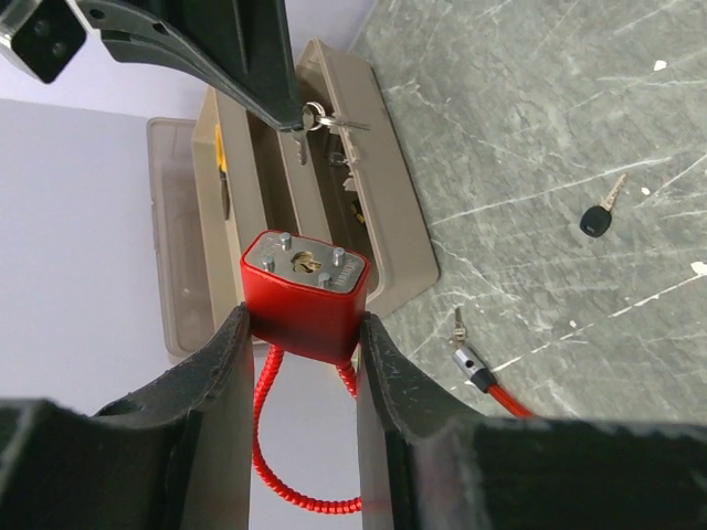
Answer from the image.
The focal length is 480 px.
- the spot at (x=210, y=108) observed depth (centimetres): 77.6
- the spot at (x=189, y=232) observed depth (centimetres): 78.6
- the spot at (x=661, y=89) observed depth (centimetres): 41.6
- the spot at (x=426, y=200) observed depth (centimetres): 67.6
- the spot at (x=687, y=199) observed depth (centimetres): 40.0
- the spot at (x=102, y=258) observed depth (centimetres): 75.2
